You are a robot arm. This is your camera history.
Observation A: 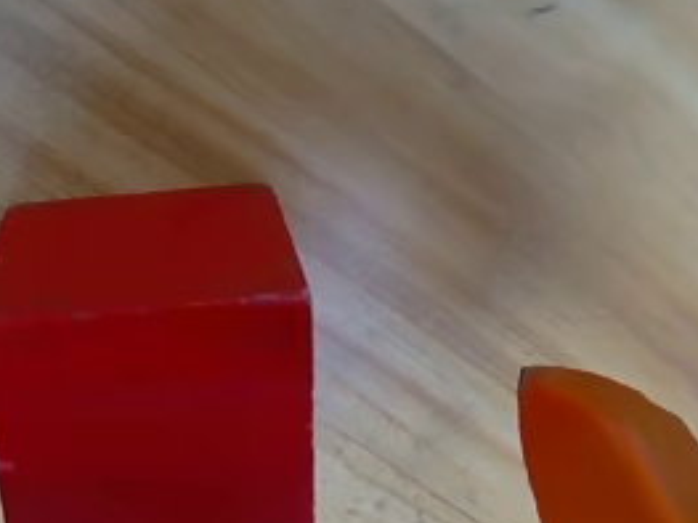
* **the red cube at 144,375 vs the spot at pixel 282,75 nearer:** The red cube at 144,375
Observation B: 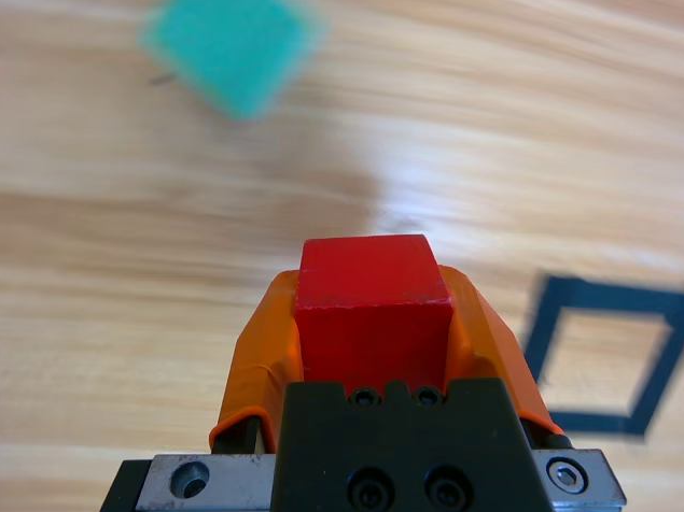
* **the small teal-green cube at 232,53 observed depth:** 17.1 cm
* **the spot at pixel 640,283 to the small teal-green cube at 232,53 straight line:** 23.0 cm
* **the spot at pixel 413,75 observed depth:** 17.9 cm
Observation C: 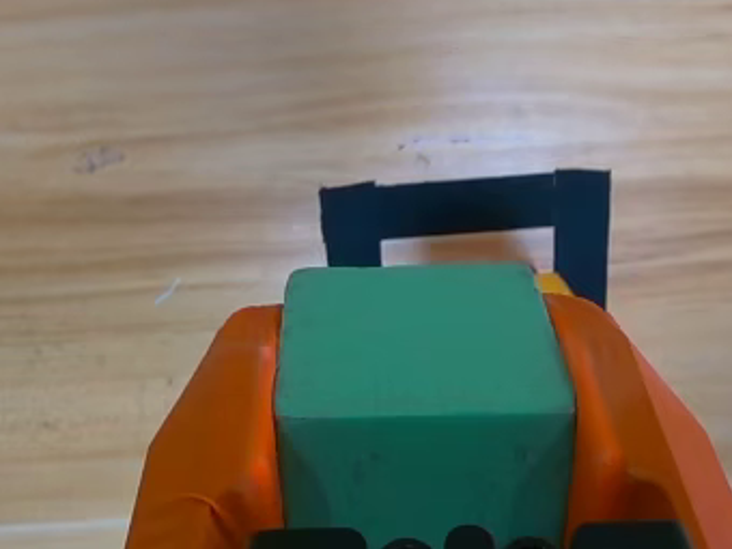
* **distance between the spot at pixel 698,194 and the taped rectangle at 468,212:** 8.2 cm
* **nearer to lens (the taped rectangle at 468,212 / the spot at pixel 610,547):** The spot at pixel 610,547
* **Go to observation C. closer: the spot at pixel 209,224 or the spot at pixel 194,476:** The spot at pixel 194,476
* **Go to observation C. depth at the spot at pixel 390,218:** 30.4 cm
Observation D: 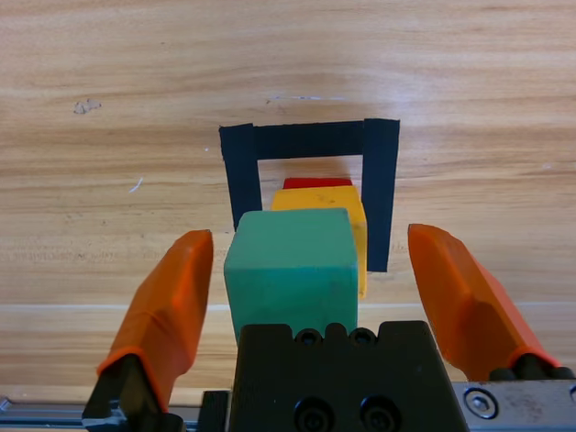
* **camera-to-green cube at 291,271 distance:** 10.9 cm
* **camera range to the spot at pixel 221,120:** 20.8 cm
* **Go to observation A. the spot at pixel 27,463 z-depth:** 12.1 cm
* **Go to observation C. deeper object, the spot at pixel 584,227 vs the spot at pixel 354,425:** The spot at pixel 584,227
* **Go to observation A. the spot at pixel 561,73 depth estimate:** 16.1 cm
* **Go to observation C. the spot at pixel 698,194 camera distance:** 30.2 cm
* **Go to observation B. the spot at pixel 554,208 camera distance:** 20.4 cm
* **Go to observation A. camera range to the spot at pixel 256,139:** 15.5 cm
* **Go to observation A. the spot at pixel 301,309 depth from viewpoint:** 12.1 cm
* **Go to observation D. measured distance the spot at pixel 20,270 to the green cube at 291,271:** 25.3 cm
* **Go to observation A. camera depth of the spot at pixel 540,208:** 16.8 cm
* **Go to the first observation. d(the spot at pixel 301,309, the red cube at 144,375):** 2.0 cm
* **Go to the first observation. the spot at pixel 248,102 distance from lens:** 15.3 cm
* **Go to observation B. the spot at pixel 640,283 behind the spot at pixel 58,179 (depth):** 4.1 cm
